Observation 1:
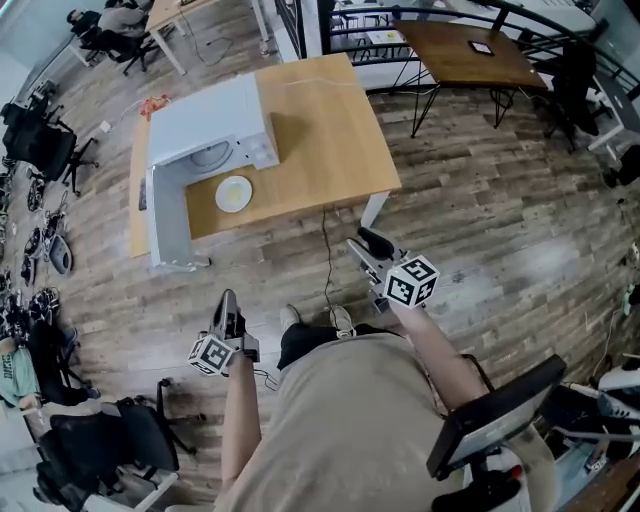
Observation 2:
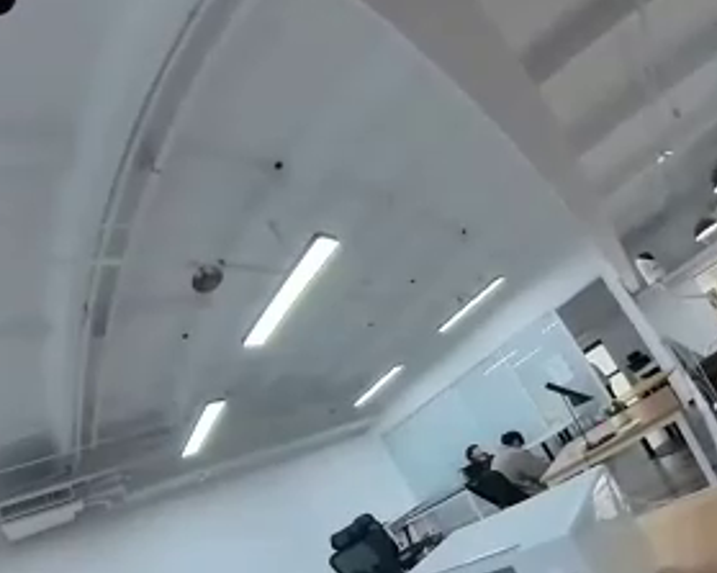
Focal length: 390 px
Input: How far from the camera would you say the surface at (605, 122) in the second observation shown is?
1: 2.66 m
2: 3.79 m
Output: 2
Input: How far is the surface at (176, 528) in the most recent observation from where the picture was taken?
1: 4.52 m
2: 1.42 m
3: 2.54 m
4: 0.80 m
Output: 1
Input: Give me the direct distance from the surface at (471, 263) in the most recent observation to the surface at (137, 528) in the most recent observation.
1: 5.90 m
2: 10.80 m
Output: 1
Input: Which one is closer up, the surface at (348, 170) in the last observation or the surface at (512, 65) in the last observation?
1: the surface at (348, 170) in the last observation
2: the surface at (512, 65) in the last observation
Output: 2
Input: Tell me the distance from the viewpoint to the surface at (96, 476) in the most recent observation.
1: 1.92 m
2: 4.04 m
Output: 2
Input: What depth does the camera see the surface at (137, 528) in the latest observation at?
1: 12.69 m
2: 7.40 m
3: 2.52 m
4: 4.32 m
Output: 4
